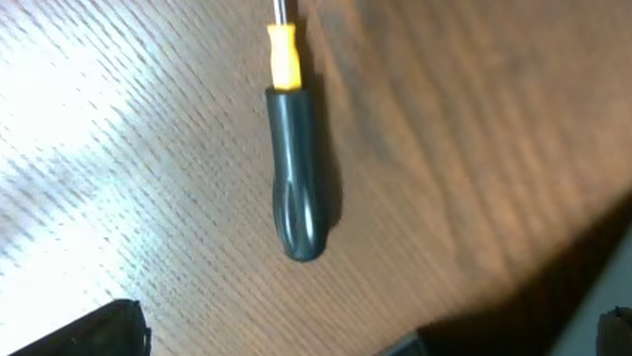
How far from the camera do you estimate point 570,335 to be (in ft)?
0.594

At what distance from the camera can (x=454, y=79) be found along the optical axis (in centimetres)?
19.8

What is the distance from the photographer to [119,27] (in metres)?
0.187

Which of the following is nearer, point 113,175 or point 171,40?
point 171,40

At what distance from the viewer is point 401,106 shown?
20.2 cm

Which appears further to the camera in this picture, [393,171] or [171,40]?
[393,171]

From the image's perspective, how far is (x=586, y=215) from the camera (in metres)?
0.227

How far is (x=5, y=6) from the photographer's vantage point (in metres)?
0.183

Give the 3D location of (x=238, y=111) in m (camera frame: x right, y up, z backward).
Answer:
(-0.031, 0.027, -0.201)

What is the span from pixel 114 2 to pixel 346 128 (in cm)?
9.9

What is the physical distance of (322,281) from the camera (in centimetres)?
23.5

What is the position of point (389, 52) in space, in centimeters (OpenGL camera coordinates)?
(3.0, 5.1, -19.3)

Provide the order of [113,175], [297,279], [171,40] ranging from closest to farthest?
[171,40], [113,175], [297,279]

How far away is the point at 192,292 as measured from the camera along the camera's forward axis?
0.234 metres

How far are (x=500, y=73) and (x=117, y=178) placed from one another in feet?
0.548

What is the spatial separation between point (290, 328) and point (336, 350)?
0.028 metres

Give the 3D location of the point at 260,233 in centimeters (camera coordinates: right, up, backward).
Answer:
(-2.4, -2.5, -22.3)

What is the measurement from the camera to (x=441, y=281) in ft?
0.782

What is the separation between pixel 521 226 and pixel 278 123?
130mm

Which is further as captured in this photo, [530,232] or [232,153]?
[530,232]

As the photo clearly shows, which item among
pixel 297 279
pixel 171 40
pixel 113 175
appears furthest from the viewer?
pixel 297 279

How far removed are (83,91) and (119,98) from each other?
0.013 meters

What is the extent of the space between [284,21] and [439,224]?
0.116 m
